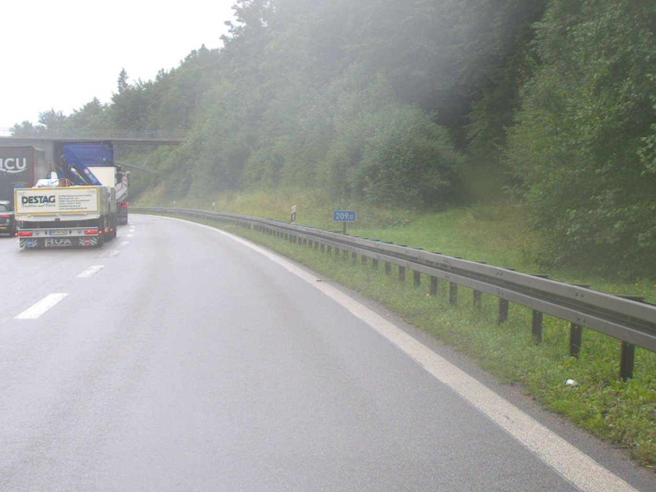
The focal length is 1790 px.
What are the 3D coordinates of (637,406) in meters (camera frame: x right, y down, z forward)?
(2.03, 1.05, 11.88)

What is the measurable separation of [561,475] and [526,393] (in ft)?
14.4

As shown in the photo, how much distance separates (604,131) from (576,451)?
23.7m

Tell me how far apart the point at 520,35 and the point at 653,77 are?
140 ft

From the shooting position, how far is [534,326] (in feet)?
64.9

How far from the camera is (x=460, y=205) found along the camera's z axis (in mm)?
75648

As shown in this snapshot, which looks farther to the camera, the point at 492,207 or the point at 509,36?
the point at 509,36

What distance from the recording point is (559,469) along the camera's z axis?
10153 mm

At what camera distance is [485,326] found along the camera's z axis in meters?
19.9

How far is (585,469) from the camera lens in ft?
33.5

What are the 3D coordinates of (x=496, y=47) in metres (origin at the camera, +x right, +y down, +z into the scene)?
(7.41, -8.66, 79.05)

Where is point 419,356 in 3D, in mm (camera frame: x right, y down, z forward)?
(881, 1065, 17416)

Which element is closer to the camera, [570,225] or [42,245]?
[570,225]

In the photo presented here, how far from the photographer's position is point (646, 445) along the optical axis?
1071cm

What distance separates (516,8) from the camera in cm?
7503

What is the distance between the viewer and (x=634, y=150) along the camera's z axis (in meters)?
33.5

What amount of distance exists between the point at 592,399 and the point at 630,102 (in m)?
21.4

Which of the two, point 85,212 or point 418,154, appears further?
point 418,154

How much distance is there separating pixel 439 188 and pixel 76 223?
24.3 meters

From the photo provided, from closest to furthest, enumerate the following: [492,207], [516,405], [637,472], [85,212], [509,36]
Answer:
1. [637,472]
2. [516,405]
3. [85,212]
4. [492,207]
5. [509,36]

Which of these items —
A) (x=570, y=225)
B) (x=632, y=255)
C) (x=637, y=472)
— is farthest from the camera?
(x=570, y=225)

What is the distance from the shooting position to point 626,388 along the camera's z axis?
45.4ft

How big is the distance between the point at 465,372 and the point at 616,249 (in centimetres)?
2495
